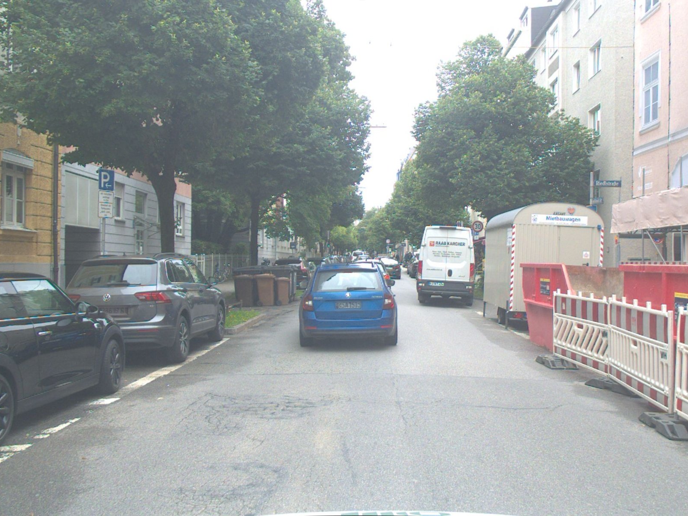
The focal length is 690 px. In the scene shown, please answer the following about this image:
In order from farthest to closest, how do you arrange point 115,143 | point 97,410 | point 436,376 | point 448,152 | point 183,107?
point 448,152 > point 115,143 > point 183,107 > point 436,376 > point 97,410

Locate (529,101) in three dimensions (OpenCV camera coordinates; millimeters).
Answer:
(8128, -6531, 30271)

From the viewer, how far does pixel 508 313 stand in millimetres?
16151

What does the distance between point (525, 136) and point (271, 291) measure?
12.7 m

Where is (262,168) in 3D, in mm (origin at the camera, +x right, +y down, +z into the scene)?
(-3009, -3120, 25568)

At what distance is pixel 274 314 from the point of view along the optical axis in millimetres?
20311

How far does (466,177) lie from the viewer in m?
28.5

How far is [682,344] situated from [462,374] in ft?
10.9

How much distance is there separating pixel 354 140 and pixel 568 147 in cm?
923

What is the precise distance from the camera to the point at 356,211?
6805cm

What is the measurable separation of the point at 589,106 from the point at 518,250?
19.1 m

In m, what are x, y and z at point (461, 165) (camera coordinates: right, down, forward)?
(4.84, -3.63, 28.50)

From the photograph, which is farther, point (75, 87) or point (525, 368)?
point (75, 87)

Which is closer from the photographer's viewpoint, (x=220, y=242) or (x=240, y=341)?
(x=240, y=341)

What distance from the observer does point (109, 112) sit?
13.0m

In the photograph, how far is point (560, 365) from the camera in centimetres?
1032

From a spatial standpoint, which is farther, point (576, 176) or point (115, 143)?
point (576, 176)

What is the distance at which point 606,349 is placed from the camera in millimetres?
9100

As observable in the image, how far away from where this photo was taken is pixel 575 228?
52.7 feet

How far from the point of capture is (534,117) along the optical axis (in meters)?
29.6

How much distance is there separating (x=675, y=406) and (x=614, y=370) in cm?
210

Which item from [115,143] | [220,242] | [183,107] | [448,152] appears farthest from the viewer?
[220,242]

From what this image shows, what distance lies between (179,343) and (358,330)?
111 inches
